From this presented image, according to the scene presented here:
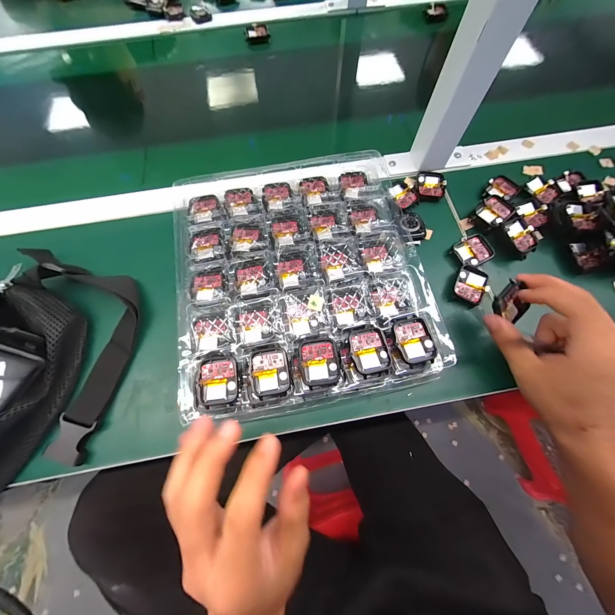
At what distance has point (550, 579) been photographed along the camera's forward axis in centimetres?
74.0

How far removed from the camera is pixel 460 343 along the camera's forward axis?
0.302 meters

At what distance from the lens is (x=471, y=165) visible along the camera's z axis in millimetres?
374

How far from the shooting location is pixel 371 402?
0.271 meters

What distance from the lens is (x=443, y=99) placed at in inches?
11.49

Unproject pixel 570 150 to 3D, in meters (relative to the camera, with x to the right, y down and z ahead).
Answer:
(0.396, -0.236, 0.391)

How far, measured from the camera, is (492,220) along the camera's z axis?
0.326 meters

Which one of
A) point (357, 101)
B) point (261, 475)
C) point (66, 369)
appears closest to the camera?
point (261, 475)

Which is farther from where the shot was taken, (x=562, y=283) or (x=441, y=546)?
(x=441, y=546)

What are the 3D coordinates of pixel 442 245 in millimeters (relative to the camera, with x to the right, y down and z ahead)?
(171, -78, 329)

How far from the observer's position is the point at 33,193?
1.580 metres

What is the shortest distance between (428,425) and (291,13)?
121.8 centimetres

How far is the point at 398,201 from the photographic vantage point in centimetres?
34.8

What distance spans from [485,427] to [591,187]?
35.92 inches

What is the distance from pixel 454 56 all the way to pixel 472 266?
0.218 metres

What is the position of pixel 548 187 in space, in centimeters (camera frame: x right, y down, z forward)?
(32.9, -16.4, 35.4)

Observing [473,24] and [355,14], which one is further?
[355,14]

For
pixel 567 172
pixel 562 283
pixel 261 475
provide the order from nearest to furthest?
pixel 261 475
pixel 562 283
pixel 567 172

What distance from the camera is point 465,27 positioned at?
24.6cm

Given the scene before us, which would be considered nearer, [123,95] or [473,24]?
[473,24]

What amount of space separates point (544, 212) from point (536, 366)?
233mm

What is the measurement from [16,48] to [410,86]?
2.728 ft

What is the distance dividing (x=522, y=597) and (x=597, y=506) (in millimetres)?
146
